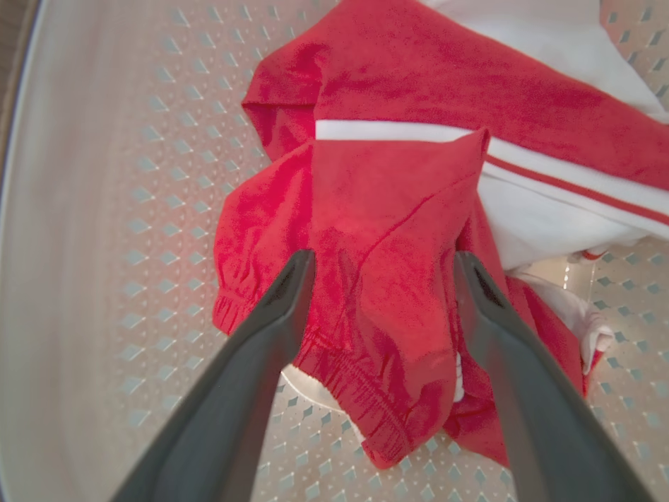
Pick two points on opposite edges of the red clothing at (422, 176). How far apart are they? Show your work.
True size ~ 23.1 cm
Edge pixels: (278, 51), (610, 340)
Size in the image = sqrt((610 - 278)**2 + (340 - 51)**2) = 440 px
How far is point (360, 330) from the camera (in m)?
0.137
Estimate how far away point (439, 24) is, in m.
0.146
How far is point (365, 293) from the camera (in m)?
0.133
